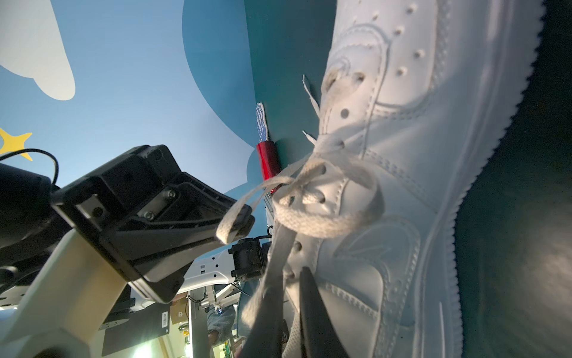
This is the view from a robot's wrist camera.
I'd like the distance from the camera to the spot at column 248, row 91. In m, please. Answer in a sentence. From where the picture was taken, the spot at column 248, row 91 is about 0.720 meters away.
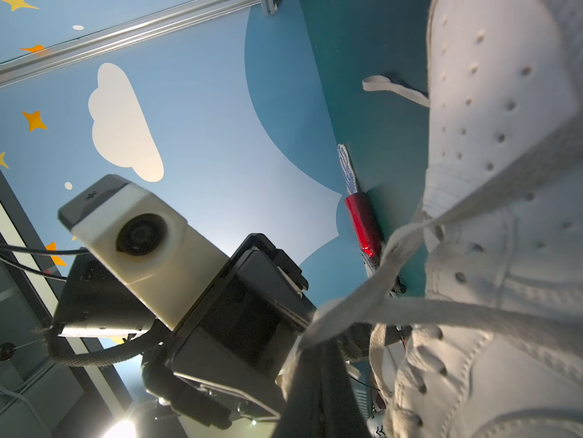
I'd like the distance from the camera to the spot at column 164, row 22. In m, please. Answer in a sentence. From where the picture was taken, the spot at column 164, row 22 is about 0.626 meters away.
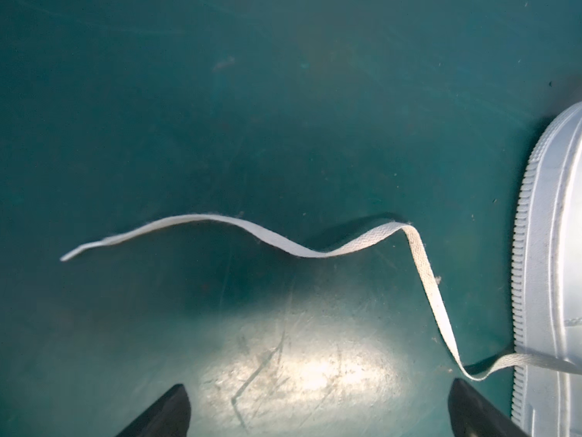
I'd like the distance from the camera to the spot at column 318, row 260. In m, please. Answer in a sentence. From where the picture was taken, the spot at column 318, row 260 is about 0.149 meters away.
